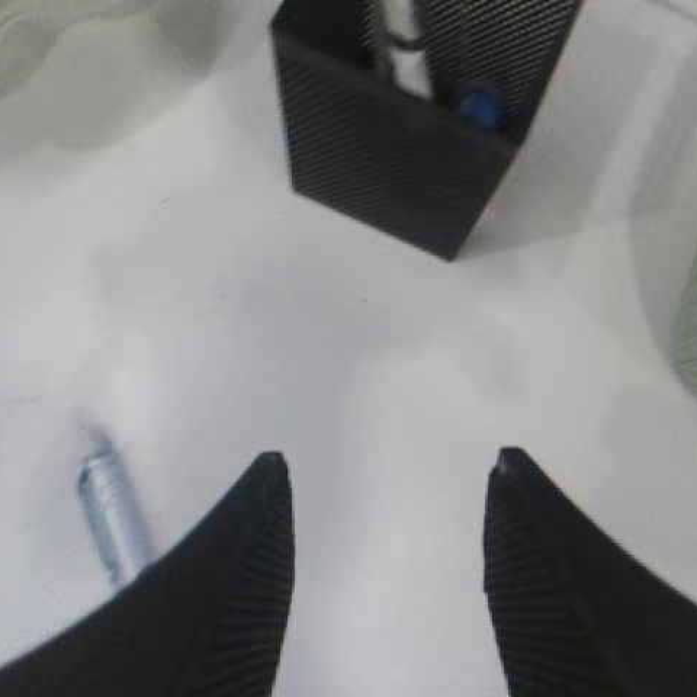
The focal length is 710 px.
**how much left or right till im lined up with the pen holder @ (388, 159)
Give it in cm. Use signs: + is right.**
0.3

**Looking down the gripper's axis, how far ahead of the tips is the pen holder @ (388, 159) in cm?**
12.2

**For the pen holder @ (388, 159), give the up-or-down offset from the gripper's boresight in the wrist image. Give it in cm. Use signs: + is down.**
-2.8

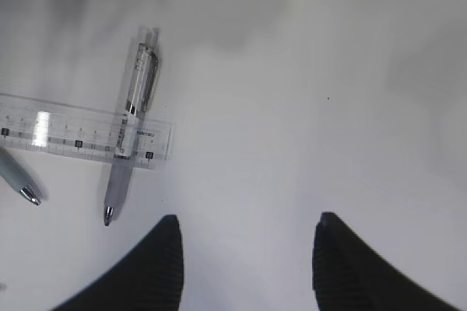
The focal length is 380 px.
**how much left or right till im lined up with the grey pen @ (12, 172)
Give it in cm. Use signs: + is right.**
-16.7

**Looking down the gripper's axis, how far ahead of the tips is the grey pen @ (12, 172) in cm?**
15.0

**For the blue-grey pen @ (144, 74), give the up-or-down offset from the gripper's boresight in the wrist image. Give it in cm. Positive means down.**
-0.4

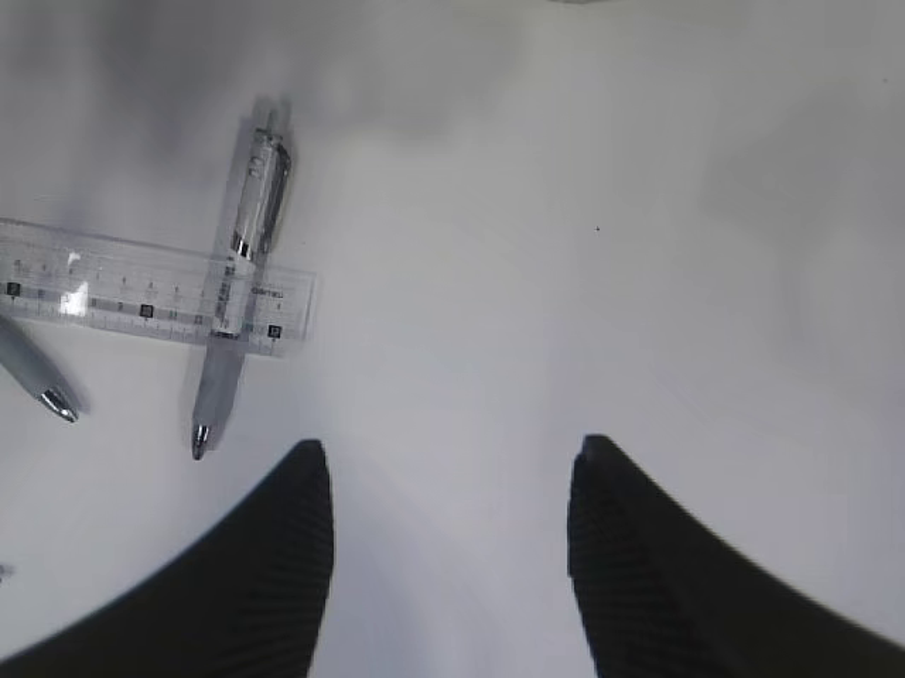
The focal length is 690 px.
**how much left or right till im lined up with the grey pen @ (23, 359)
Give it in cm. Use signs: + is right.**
-16.7

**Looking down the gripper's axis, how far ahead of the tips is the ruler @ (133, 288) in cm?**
16.1

